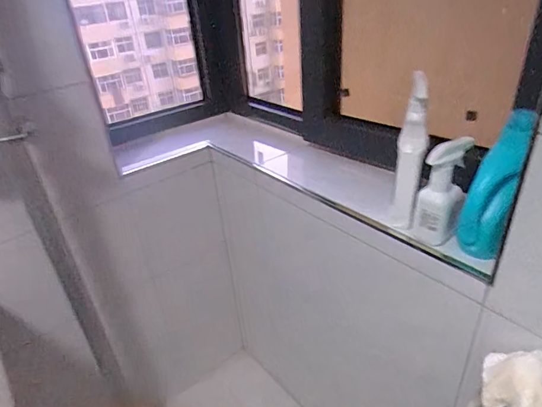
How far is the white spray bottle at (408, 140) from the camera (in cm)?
71.2
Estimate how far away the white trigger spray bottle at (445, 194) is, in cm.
68.4
